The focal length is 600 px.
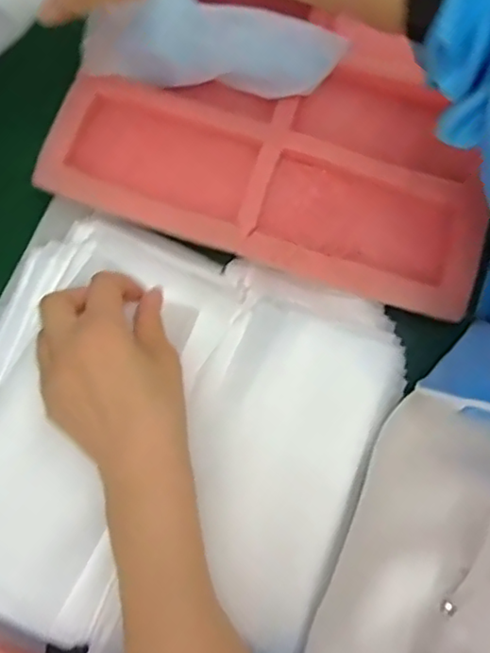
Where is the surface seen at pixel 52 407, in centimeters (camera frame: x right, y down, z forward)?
(-11.4, 4.4, 36.0)

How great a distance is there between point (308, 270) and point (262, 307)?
1.89 inches

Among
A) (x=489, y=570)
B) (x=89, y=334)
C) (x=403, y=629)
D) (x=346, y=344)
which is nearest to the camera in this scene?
(x=489, y=570)

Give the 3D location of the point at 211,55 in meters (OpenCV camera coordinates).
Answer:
(-0.025, -0.202, 0.416)

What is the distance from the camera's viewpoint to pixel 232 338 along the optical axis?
0.415 metres

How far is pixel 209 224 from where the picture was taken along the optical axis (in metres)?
0.437

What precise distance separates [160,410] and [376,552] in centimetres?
13.2

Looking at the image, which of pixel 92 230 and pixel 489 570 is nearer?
pixel 489 570

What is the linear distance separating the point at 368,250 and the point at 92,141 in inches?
8.95

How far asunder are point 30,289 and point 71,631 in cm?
22.2

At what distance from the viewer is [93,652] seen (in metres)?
0.389

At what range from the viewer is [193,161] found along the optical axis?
44.9 cm

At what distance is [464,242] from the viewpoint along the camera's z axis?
1.431ft

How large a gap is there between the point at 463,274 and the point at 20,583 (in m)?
0.356

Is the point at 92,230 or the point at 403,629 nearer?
the point at 403,629

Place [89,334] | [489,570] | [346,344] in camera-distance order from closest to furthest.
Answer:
[489,570]
[89,334]
[346,344]

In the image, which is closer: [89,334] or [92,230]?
[89,334]

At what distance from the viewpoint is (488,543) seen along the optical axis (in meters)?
0.257

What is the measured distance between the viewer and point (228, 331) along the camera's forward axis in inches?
16.49

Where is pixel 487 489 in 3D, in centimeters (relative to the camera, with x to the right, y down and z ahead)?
(10.5, 6.7, 28.1)

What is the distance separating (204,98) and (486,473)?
32.3 centimetres

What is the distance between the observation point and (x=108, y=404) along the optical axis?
340mm

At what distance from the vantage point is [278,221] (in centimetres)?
45.4
